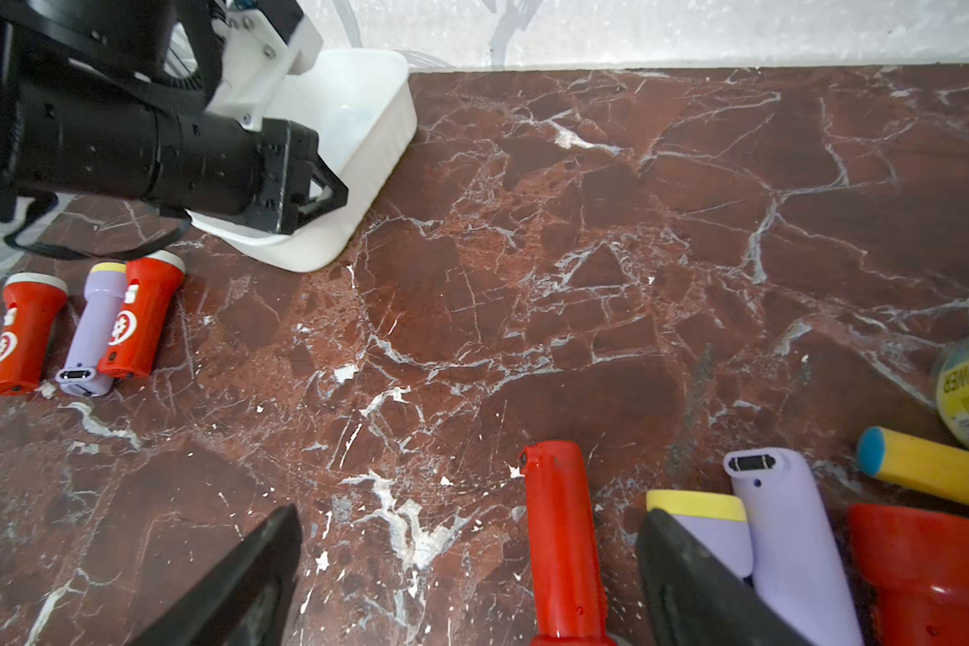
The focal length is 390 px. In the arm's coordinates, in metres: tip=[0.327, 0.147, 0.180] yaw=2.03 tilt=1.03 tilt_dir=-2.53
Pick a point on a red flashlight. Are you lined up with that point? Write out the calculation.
Red flashlight: pixel (563, 542)
Where the gripper would land if lowered straight down: (530, 543)
Error right in the image ≈ 0.018 m
Error up in the image ≈ 0.000 m
Image right, in the arm's axes = (cos(yaw), sin(yaw)) = (cos(2.03), sin(2.03)) = (-0.443, 0.896)
Image up, in the arm's axes = (-sin(yaw), cos(yaw)) = (-0.896, -0.443)
Move = error right × image right + error up × image up = 0.018 × (-0.443, 0.896) + 0.000 × (-0.896, -0.443) = (-0.008, 0.016) m
Goal = tip + move = (0.327, 0.147) + (-0.008, 0.016) = (0.319, 0.163) m
Distance to move = √((-0.008)² + 0.016²) = 0.018 m
Lined up (within 0.02 m)? 0.018 < 0.02, so yes
